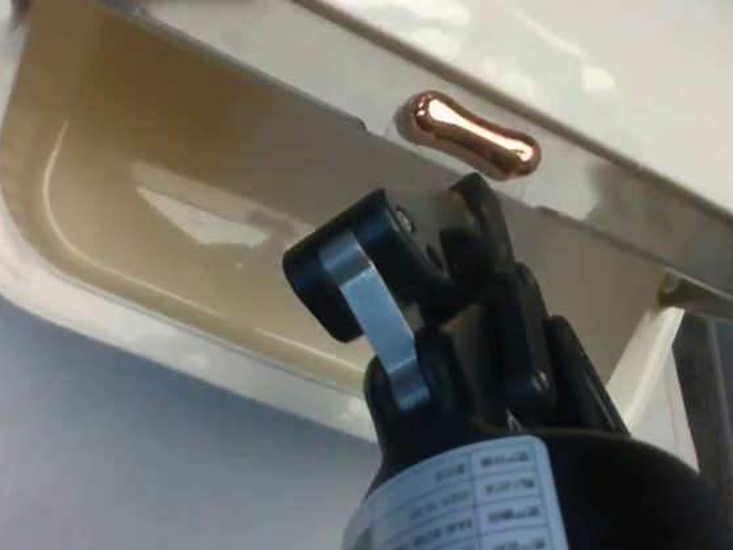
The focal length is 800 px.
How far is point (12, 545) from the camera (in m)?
0.47
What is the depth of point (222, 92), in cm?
46.7
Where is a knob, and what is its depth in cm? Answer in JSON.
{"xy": [475, 136], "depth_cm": 25.4}
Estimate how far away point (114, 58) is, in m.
0.45
